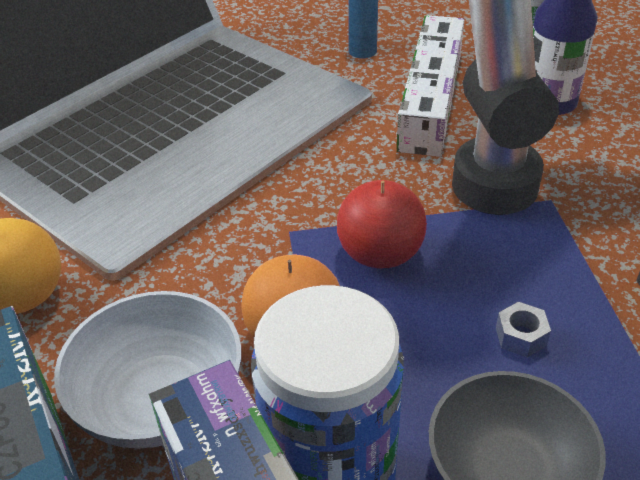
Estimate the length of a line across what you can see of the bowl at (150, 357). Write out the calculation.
Real size ≈ 11.8 cm
Endpoints: (77, 425), (209, 303)
Size in the image = √((209 − 77)² + (425 − 303)²) = 180 px
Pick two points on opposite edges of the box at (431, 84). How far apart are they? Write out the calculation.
Real size ≈ 4.4 cm
Endpoints: (407, 80), (453, 89)
Size in the image = √((453 − 407)² + (89 − 80)²) = 47 px
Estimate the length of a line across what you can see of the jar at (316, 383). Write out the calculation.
Real size ≈ 7.4 cm
Endpoints: (253, 383), (402, 383)
Size in the image = 402 − 253 = 149 px
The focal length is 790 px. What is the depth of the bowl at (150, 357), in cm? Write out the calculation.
Depth = focal length × real size ÷ size in the image = 790 × 11.8 ÷ 180 = 51.8 cm
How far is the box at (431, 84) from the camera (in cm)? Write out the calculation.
Depth = focal length × real size ÷ size in the image = 790 × 4.4 ÷ 47 = 74.0 cm
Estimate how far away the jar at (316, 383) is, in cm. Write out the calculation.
Depth = focal length × real size ÷ size in the image = 790 × 7.4 ÷ 149 = 39.2 cm
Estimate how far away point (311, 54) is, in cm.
85.3
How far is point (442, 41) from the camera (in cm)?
78.1
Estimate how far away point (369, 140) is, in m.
0.736
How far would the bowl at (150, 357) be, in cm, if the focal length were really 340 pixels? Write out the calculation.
Depth = focal length × real size ÷ size in the image = 340 × 11.8 ÷ 180 = 22.3 cm
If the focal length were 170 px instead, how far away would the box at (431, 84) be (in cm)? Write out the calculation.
Depth = focal length × real size ÷ size in the image = 170 × 4.4 ÷ 47 = 15.9 cm
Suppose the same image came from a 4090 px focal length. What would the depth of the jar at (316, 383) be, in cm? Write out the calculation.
Depth = focal length × real size ÷ size in the image = 4090 × 7.4 ÷ 149 = 203.1 cm
